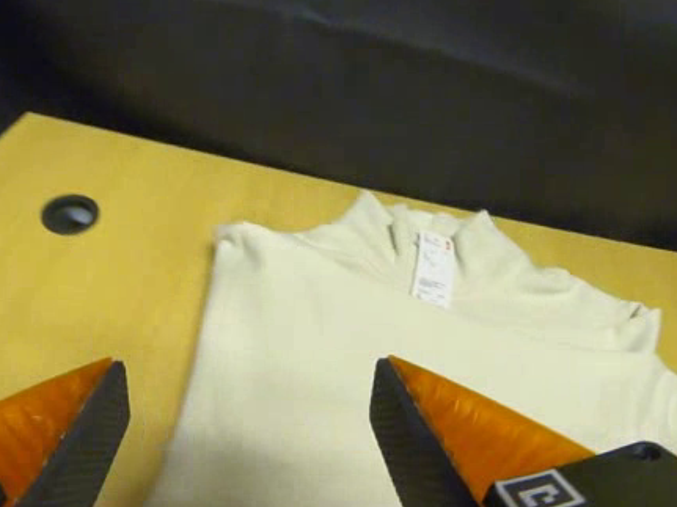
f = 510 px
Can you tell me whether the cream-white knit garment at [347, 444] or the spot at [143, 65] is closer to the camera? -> the cream-white knit garment at [347, 444]
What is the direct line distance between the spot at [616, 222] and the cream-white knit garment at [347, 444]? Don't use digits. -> eighteen inches
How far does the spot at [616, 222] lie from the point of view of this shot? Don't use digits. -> twenty-two inches
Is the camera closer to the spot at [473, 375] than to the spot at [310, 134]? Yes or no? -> yes
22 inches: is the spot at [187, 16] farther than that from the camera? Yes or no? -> no
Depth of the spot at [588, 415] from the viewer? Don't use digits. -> fifteen inches
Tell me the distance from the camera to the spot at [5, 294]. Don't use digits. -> thirteen inches
